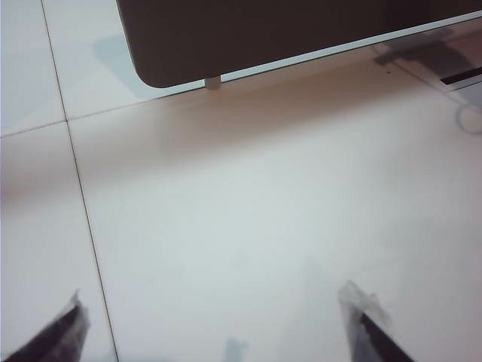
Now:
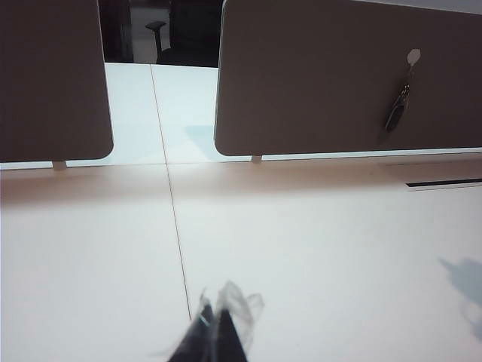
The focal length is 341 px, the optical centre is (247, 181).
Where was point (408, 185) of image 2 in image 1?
[444, 81]
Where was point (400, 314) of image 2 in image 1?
out of view
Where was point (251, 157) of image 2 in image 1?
[203, 82]
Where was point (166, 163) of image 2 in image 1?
[65, 119]
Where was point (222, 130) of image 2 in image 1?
[141, 48]
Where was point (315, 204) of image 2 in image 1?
[317, 146]
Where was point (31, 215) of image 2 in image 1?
out of view
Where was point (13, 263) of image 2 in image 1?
out of view
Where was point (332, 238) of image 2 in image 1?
[355, 208]
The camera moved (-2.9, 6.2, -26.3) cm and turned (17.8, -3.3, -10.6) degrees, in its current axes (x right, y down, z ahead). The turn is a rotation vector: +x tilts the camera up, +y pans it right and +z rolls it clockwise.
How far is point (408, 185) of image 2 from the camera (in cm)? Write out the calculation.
In image 1: (444, 81)
Lens distortion: small
Corrected for the turn = (444, 81) rotated by (-17.8, 3.3, 10.6) degrees = (471, 227)
Parallax in x = 471 - 408 = 63 px
Pixels from centre = 471 - 247 = 224 px
Depth = (focal length * move right - pixels from centre * move ahead) / parallax = (341 * (-2.9) - 224 * (-26.3)) / 63 = (-988.9 - (-5891.2)) / 63 = 4902.3 / 63 = 77.8 cm
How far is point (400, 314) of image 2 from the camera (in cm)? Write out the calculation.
In image 1: out of view, so can't triangulate
Depth by eye: about 47.5 cm
